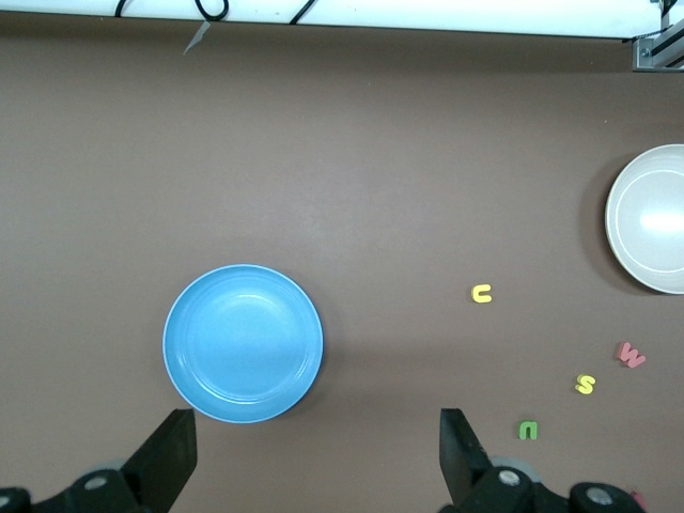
(1) Would the blue plate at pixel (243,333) remain out ahead of the end effector after it moves 22 cm forward? True or false?
Solution: true
(2) How far left/right must the TCP travel to sit in line with the blue plate in cm? A rough figure will do.
Solution: 12 cm to the left
